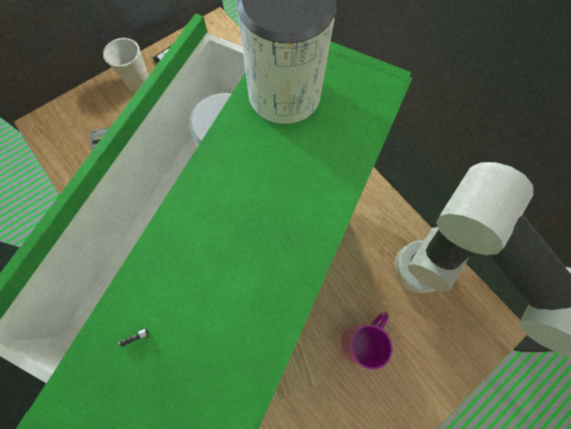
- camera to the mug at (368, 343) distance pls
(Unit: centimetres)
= 65.8
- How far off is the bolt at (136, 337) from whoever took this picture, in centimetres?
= 26.9
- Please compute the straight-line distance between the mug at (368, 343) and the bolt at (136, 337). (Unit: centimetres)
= 50.6
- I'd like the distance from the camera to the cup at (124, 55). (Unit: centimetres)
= 80.0
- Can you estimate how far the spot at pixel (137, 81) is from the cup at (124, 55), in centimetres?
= 6.7
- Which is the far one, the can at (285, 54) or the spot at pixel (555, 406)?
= spot at pixel (555, 406)
